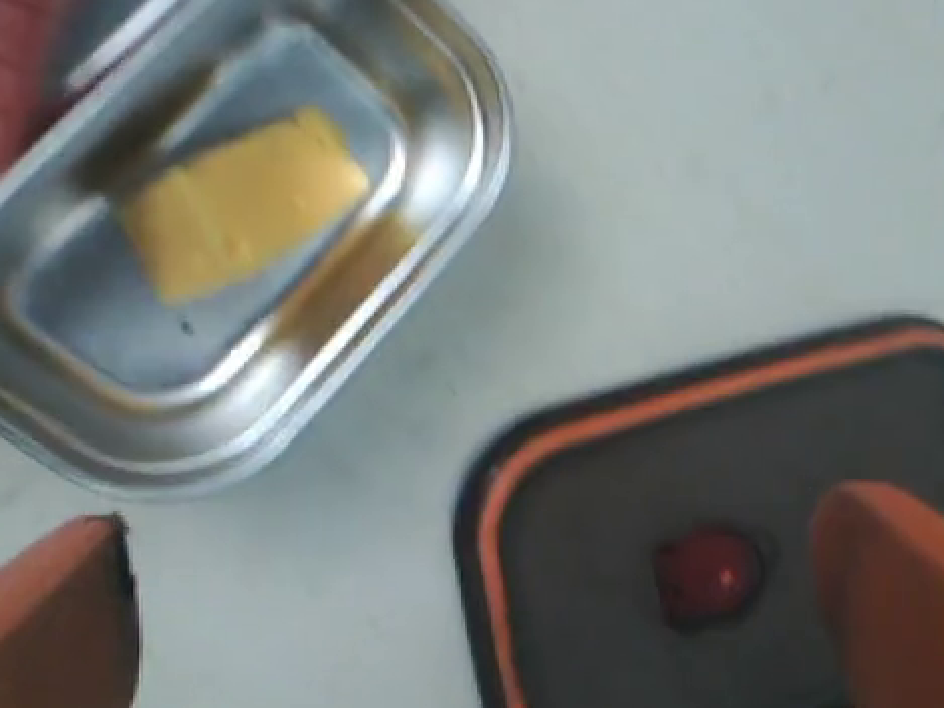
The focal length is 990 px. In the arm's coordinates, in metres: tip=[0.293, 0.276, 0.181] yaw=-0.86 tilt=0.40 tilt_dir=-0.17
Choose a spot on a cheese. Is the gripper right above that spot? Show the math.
Cheese: at (238, 208)
Where the gripper would land: (300, 371)
Gap right in the image ≈ -0.014 m
Gap up in the image ≈ 0.044 m
Image right, in the arm's axes = (cos(yaw), sin(yaw)) = (cos(-0.86), sin(-0.86)) = (0.652, -0.758)
Image up, in the arm's axes = (-sin(yaw), cos(yaw)) = (0.758, 0.652)
Move = gap right * image right + gap up * image up = -0.014 * (0.652, -0.758) + 0.044 * (0.758, 0.652) = (0.024, 0.039) m
Target = tip + move = (0.293, 0.276) + (0.024, 0.039) = (0.317, 0.315) m
Distance to move = sqrt(0.024^2 + 0.039^2) = 0.046 m
Lined up (within 0.02 m)? 0.046 >= 0.02, so no
